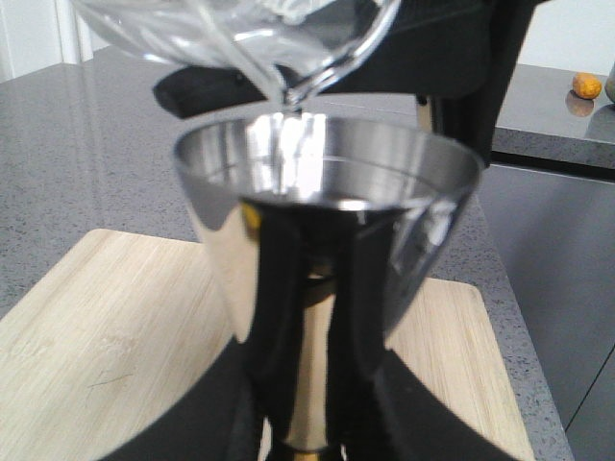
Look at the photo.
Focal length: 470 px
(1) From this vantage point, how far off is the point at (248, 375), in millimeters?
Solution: 83
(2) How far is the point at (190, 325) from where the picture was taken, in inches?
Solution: 10.7
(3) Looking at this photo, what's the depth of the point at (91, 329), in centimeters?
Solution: 26.2
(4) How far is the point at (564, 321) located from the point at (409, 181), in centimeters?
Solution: 91.6
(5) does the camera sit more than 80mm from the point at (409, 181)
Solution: yes
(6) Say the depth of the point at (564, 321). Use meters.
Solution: 0.887
